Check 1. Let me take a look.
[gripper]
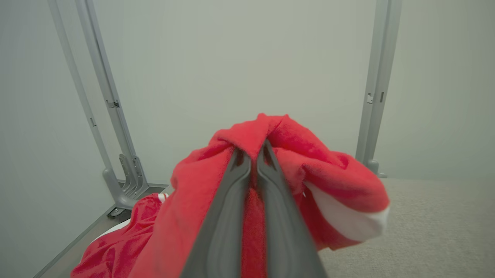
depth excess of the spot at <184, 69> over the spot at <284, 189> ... 24.4 in.
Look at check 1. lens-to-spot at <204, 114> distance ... 29.3 in.
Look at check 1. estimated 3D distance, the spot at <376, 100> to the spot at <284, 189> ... 27.7 in.
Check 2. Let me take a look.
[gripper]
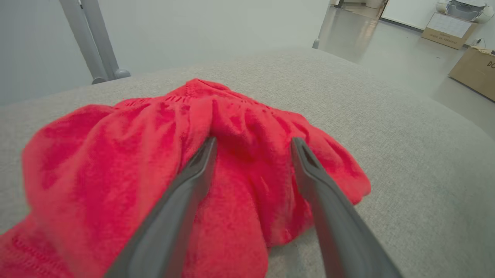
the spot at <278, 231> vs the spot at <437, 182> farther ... The spot at <437, 182>.
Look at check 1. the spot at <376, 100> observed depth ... 24.5 in.
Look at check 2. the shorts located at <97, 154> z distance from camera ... 3.6 in.
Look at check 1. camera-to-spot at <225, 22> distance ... 23.9 in.
